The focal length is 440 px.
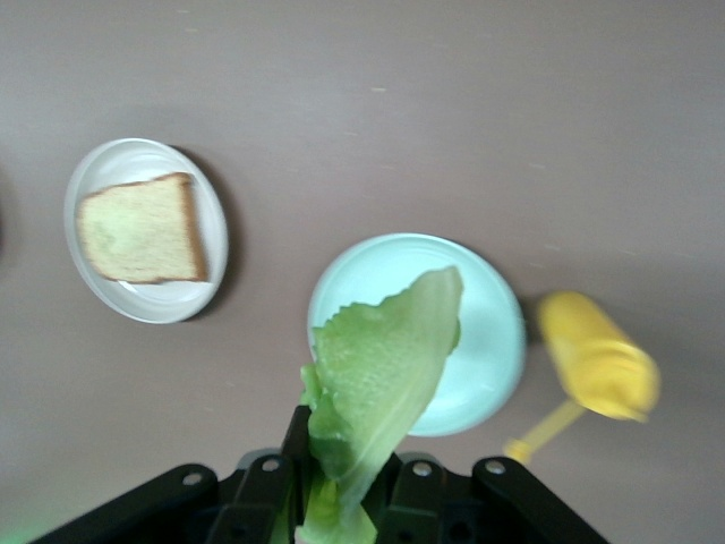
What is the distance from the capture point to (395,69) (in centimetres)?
38.9

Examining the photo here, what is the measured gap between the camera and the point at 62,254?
533mm

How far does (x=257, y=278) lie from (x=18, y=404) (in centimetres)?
43.4

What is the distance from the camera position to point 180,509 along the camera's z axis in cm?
10.1

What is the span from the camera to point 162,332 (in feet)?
1.698

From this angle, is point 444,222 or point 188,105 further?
point 188,105

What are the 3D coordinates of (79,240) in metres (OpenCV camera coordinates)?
(-0.323, -0.038, 0.491)

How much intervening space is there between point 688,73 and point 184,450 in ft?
2.109

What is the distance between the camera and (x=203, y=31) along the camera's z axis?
0.429 metres

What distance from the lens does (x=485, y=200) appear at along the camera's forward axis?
0.392 metres

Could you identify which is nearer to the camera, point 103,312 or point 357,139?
point 357,139

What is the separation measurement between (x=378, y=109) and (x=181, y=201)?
0.220 m

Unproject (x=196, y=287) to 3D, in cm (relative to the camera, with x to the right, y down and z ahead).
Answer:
(-18.4, 1.4, 47.7)

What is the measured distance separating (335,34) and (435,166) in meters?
0.150

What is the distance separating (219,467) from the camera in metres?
0.537

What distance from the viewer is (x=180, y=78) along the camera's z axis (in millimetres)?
445

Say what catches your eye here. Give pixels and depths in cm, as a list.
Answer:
- beige plate [125, 166]: 46.4 cm
- mint plate [488, 339]: 40.7 cm
- lettuce leaf [381, 362]: 13.2 cm

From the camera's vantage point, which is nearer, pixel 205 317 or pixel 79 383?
pixel 205 317
